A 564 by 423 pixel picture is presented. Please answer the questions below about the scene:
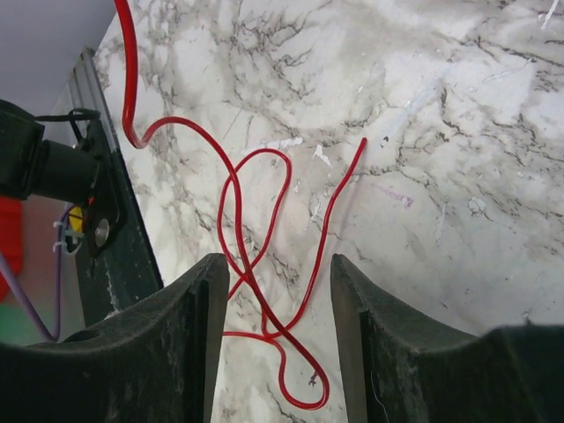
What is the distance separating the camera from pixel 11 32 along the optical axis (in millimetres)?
570

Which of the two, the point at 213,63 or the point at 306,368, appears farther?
the point at 213,63

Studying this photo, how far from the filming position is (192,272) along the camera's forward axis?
0.121 metres

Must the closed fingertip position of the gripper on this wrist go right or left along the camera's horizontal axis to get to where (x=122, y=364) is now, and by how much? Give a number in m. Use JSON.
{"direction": "left", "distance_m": 0.023}

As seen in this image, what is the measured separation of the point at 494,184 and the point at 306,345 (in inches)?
5.01

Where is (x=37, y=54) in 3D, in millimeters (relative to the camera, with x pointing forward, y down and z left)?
(603, -246, 383)

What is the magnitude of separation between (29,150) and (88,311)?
174 mm

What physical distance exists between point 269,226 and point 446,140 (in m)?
0.121

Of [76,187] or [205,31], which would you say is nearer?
[205,31]

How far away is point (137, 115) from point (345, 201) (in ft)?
1.020

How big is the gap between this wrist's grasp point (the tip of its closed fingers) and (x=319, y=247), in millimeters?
76

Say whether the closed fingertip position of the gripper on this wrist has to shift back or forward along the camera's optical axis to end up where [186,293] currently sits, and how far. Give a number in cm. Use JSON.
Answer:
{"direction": "back", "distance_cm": 4.9}

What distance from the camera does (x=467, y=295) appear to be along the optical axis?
0.162 meters

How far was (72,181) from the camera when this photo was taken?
42.2cm

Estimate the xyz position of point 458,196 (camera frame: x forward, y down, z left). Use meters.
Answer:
(0.174, -0.007, -0.082)

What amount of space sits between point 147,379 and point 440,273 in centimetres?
14.1

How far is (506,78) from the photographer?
0.170m

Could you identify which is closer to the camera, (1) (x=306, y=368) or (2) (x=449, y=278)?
(2) (x=449, y=278)

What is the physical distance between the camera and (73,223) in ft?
1.578

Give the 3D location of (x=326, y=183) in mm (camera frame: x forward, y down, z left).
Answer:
(228, -17, -27)

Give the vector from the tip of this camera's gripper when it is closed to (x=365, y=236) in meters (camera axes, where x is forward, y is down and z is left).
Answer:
(0.053, -0.006, -0.046)

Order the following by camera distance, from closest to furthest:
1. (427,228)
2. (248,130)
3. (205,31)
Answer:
(427,228)
(248,130)
(205,31)

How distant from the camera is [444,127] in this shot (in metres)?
0.185

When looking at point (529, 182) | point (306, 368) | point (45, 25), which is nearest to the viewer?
point (529, 182)

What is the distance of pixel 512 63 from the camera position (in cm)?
17.0

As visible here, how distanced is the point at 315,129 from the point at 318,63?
0.048 meters

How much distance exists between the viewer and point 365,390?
0.076 meters
